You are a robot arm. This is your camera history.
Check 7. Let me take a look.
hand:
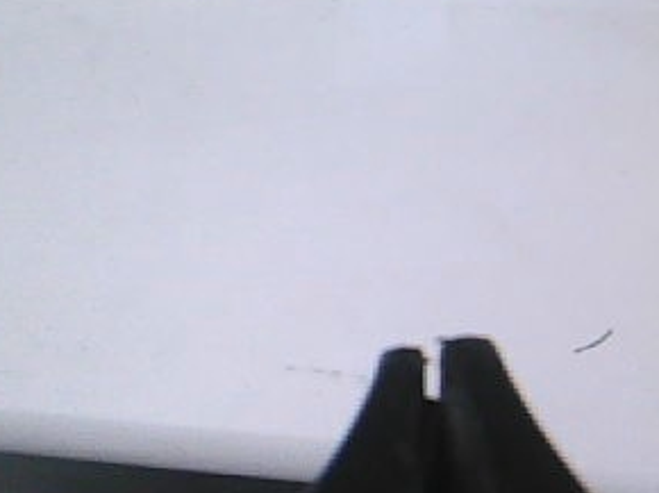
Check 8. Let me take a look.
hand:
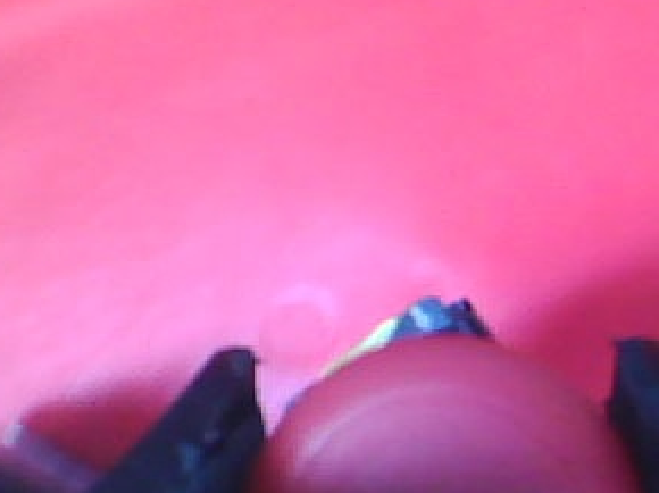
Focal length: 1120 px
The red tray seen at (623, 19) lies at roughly nine inches from the camera.
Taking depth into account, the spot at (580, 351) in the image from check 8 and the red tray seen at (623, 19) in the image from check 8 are three inches apart.
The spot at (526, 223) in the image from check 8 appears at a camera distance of nine inches.
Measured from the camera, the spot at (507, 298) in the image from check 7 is eleven inches away.
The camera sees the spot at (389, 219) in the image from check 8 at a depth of nine inches.
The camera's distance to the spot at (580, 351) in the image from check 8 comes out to nine inches.
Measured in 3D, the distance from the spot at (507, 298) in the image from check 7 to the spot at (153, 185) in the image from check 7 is four inches.
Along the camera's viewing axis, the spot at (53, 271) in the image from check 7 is twelve inches out.
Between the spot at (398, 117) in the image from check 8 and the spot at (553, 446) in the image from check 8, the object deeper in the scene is the spot at (398, 117) in the image from check 8.
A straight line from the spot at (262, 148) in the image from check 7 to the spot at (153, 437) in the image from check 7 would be three inches long.
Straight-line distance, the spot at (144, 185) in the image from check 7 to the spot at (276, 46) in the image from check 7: two inches.
